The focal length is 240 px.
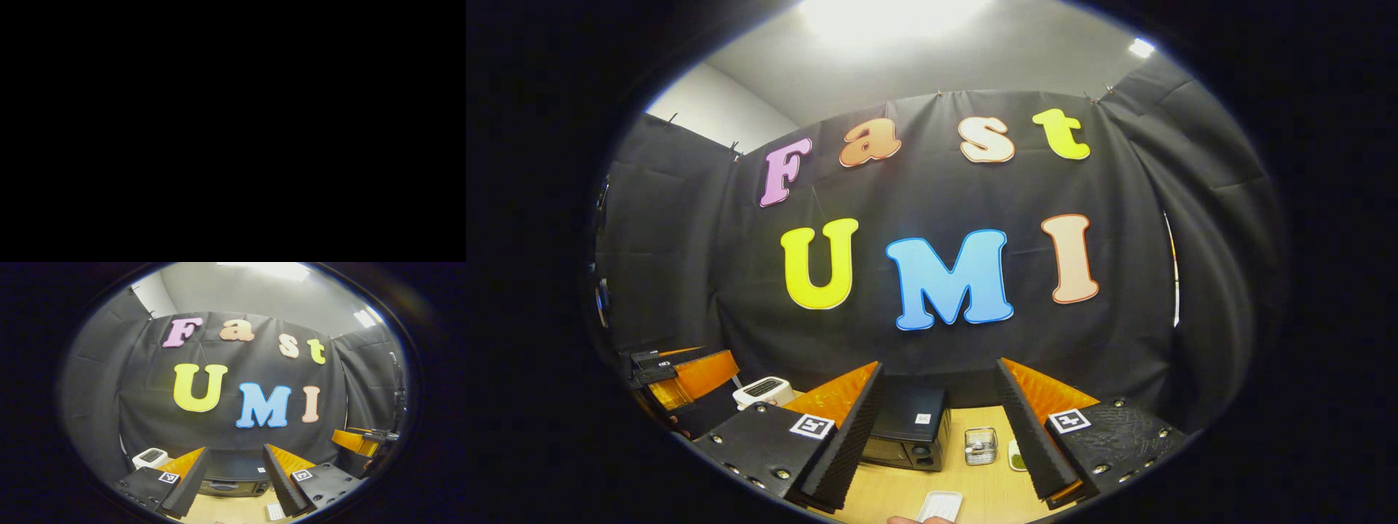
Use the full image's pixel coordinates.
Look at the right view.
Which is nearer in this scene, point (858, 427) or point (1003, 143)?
point (858, 427)

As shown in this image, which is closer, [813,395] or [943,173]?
[813,395]

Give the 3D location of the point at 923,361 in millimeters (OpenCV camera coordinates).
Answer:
(-30, 320, 646)

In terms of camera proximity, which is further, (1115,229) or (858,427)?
(1115,229)

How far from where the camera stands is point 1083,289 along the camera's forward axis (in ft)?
1.917

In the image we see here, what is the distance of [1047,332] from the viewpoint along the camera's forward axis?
596mm

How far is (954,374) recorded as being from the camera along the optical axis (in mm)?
631

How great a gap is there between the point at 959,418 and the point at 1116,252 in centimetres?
76.4

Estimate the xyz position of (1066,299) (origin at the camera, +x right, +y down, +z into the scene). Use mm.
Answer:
(384, 106, 592)

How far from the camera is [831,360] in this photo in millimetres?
683

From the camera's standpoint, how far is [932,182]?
0.659m

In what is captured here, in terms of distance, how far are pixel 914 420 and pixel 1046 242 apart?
609 millimetres

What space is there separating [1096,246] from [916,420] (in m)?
0.709

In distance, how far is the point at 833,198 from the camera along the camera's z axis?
702 millimetres

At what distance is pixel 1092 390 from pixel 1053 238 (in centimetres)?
60.5

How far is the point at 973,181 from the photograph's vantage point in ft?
2.110

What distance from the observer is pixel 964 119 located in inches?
25.85
